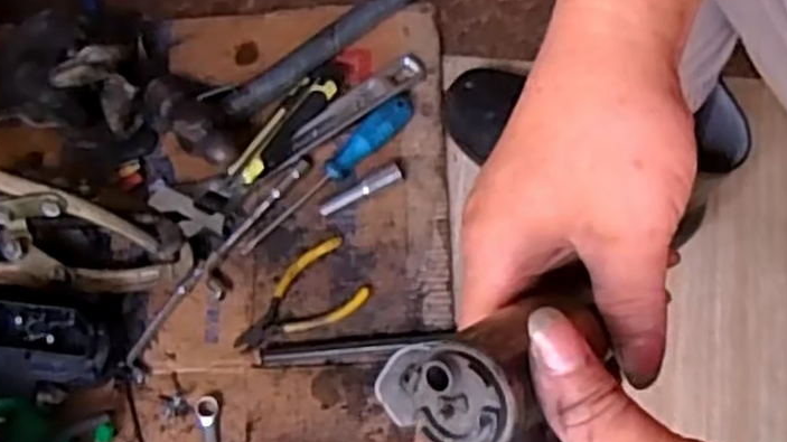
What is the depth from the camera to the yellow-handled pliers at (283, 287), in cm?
74.8
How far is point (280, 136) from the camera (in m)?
0.782
